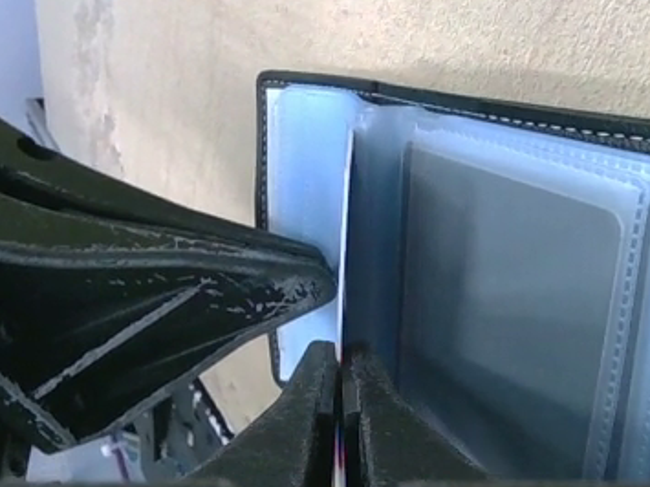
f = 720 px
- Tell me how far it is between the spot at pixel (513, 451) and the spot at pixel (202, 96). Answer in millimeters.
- 198 mm
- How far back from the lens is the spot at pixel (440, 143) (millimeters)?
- 145 mm
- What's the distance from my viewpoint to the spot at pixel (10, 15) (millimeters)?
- 611 mm
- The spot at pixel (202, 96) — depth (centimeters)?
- 28.5 cm
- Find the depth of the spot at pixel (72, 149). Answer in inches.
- 21.4 in
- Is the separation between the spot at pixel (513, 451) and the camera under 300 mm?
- yes
